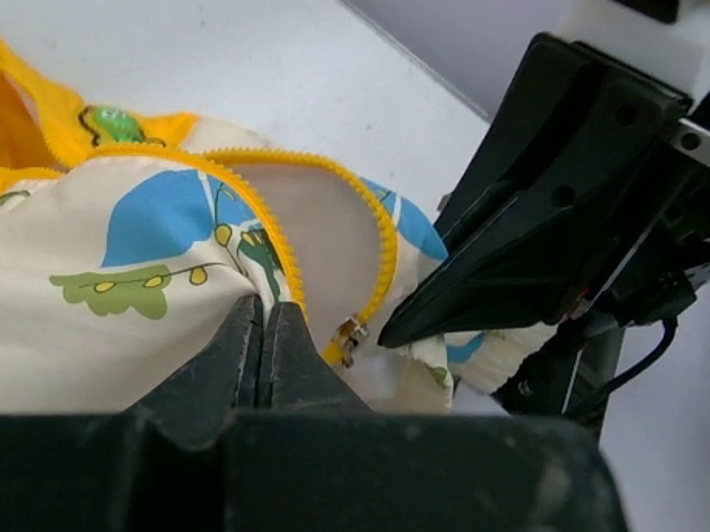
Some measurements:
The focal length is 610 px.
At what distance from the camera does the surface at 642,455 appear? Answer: 510 mm
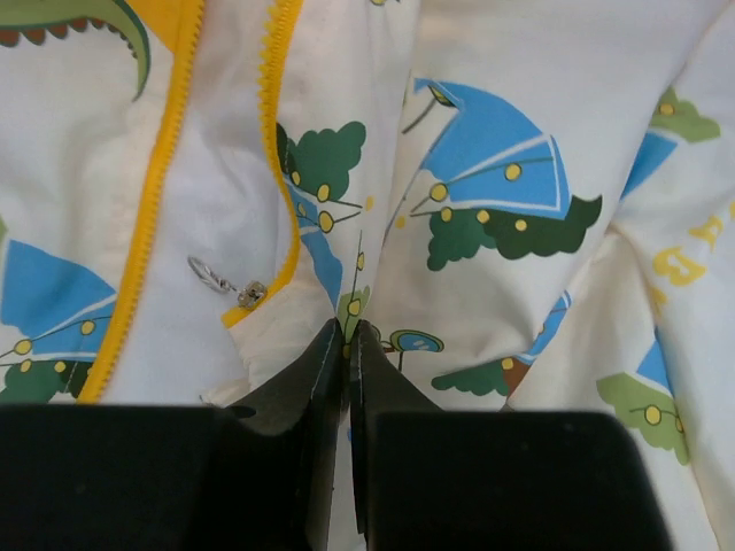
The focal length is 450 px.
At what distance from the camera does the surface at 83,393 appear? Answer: 176 mm
